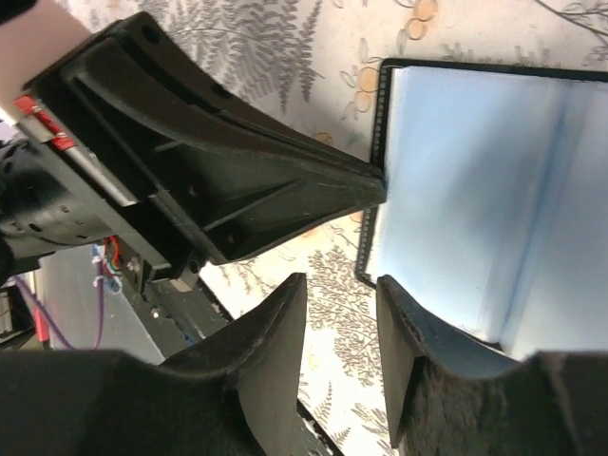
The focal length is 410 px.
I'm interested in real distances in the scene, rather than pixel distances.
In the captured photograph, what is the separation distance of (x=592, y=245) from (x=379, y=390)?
0.130m

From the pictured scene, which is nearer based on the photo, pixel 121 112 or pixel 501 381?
pixel 501 381

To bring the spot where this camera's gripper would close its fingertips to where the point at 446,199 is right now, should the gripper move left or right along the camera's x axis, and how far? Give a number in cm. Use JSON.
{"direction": "right", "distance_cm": 4.2}

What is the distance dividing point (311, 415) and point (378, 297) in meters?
0.161

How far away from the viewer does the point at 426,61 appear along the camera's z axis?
15.9cm

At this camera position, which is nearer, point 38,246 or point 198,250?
point 198,250

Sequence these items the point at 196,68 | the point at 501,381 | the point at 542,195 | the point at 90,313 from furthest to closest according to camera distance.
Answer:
the point at 90,313
the point at 196,68
the point at 542,195
the point at 501,381

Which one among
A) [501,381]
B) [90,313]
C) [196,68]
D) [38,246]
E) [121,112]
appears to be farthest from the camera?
[90,313]

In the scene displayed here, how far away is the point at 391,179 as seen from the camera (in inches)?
6.76

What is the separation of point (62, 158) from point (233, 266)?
15.6cm

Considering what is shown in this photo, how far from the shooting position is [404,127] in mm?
162

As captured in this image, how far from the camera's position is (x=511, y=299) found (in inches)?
5.66

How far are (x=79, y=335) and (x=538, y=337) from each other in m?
0.687

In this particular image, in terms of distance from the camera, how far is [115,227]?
0.172 m

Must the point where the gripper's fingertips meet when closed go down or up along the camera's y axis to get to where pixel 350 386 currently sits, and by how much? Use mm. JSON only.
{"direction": "down", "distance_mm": 69}

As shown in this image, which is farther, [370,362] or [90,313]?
[90,313]

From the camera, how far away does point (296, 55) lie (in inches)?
8.31

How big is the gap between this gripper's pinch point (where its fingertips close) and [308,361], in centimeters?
12.0

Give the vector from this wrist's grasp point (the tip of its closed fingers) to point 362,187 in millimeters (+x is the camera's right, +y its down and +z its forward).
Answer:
(11, -37, 21)

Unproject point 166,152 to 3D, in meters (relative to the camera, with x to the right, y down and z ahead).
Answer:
(-0.053, -0.030, 0.167)

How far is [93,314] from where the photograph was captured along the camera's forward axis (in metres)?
0.576

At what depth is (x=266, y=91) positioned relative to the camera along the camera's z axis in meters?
0.234

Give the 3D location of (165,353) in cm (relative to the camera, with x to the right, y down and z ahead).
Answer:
(-13.2, 12.2, 40.9)

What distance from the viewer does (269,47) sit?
8.88 inches

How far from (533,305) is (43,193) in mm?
201

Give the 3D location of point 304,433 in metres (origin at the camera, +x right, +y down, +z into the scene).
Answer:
(0.001, 0.134, 0.267)
